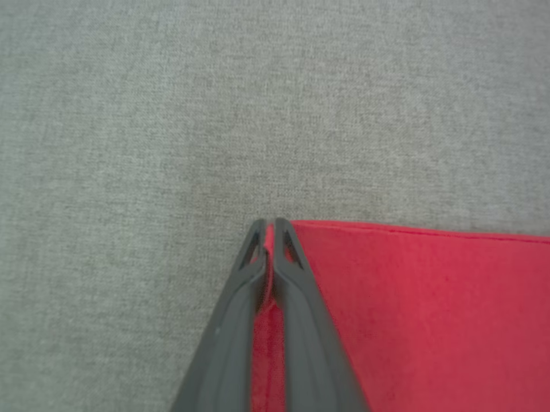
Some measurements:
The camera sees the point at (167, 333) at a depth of 92 mm.
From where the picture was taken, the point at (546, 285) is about 95 mm away.
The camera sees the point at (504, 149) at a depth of 101 mm.
